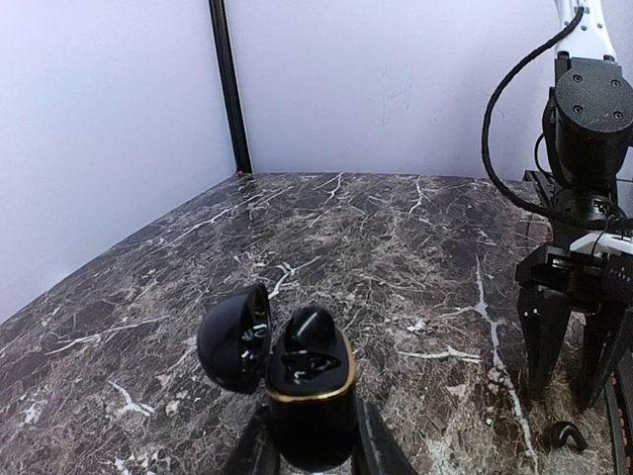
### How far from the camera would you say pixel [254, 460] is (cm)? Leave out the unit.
6.4

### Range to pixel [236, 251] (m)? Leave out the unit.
0.471

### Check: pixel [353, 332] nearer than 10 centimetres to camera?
no

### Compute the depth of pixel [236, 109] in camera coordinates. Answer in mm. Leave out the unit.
855

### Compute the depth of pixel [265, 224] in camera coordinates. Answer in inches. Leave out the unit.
21.4

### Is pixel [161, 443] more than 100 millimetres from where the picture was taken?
yes

